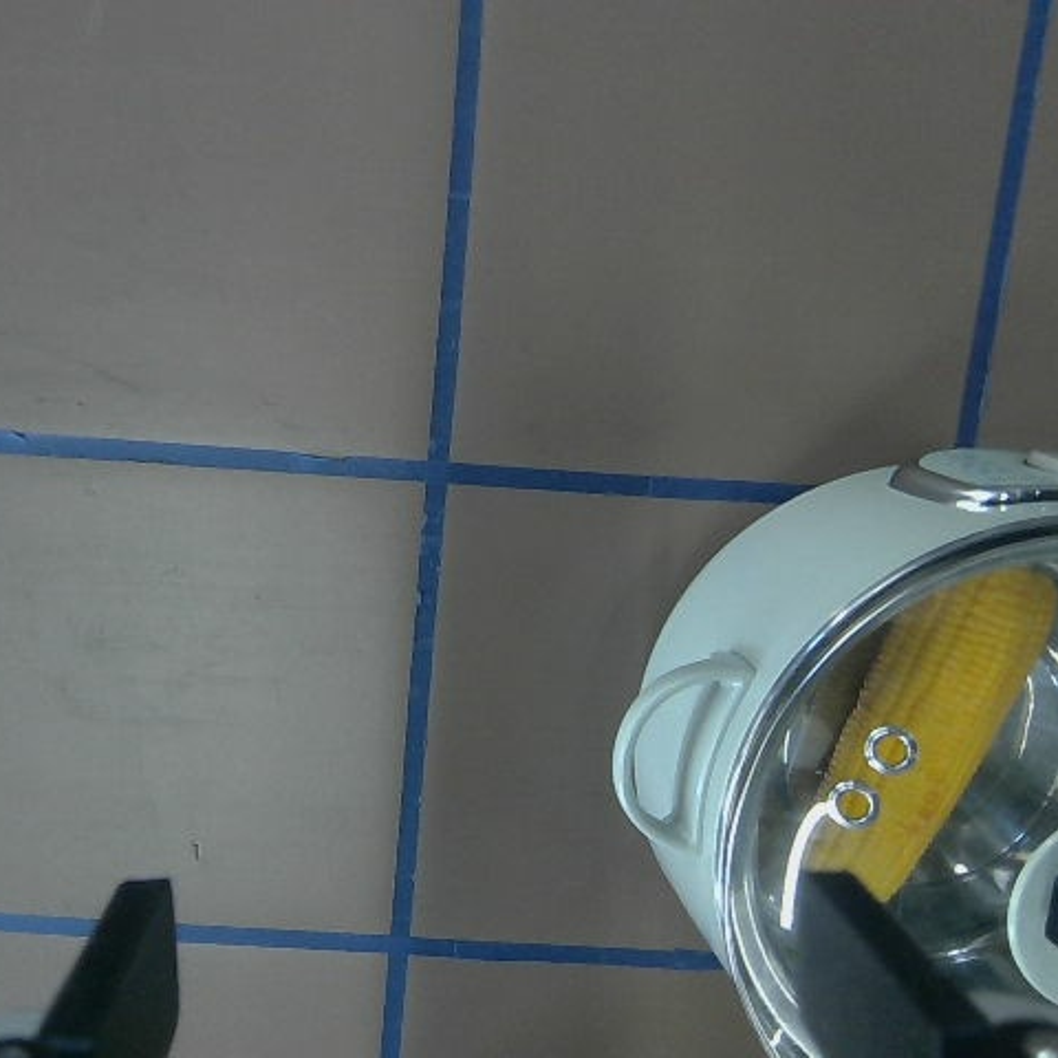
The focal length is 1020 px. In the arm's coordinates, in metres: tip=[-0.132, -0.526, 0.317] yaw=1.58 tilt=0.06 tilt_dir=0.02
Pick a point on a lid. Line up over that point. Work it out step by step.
Lid: pixel (924, 748)
Where the gripper would land: (424, 542)
Error right in the picture ≈ 0.191 m
Error up in the picture ≈ -0.068 m
Picture right, in the arm's axes = (cos(yaw), sin(yaw)) = (cos(1.58), sin(1.58)) = (-0.009, 1.000)
Picture up, in the arm's axes = (-sin(yaw), cos(yaw)) = (-1.000, -0.009)
Move = error right × picture right + error up × picture up = 0.191 × (-0.009, 1.000) + (-0.068) × (-1.000, -0.009) = (0.066, 0.192) m
Goal = tip + move = (-0.132, -0.526) + (0.066, 0.192) = (-0.066, -0.334) m
Length of the move = √(0.066² + 0.192²) = 0.203 m
Lined up already (within 0.02 m)? 0.203 ≥ 0.02, so no
